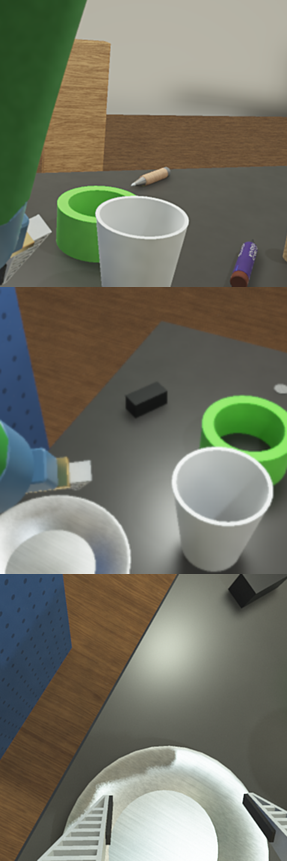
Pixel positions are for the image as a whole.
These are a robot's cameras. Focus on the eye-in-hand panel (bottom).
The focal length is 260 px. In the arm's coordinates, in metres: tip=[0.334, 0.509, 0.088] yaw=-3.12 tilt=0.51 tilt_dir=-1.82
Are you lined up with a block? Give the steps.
Block: at (254, 586)
Going straight down, the gripper lands at: (151, 788)
Error right in the picture: about 0.092 m
Error up in the picture: about 0.167 m
Picture right, in the arm's axes = (cos(yaw), sin(yaw)) = (cos(-3.12), sin(-3.12)) = (-1.000, -0.022)
Picture up, in the arm's axes = (-sin(yaw), cos(yaw)) = (0.022, -1.000)
Move = error right * picture right + error up * picture up = 0.092 * (-1.000, -0.022) + 0.167 * (0.022, -1.000) = (-0.088, -0.169) m
Goal = tip + move = (0.334, 0.509) + (-0.088, -0.169) = (0.246, 0.340) m
Length of the move = sqrt((-0.088)^2 + (-0.169)^2) = 0.191 m
Lined up (within 0.02 m)? 0.191 >= 0.02, so no
